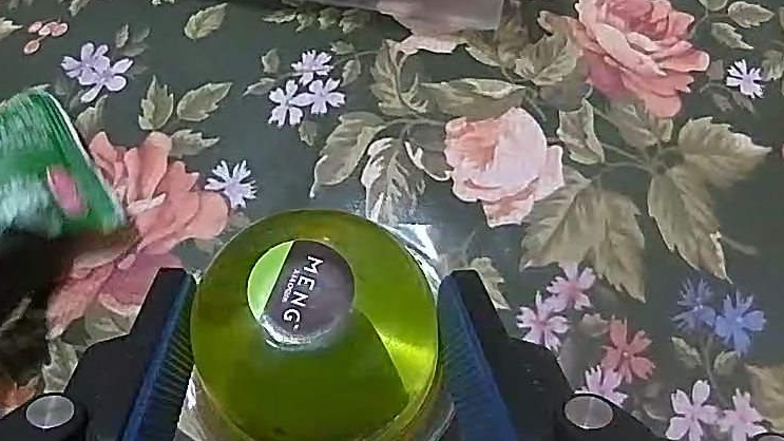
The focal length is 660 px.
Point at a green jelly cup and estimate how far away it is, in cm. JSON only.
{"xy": [317, 340], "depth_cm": 9.2}
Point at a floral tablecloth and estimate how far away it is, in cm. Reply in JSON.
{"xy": [649, 87], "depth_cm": 18.2}
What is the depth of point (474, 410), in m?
0.086
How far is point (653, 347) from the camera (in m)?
0.141
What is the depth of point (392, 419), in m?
0.100
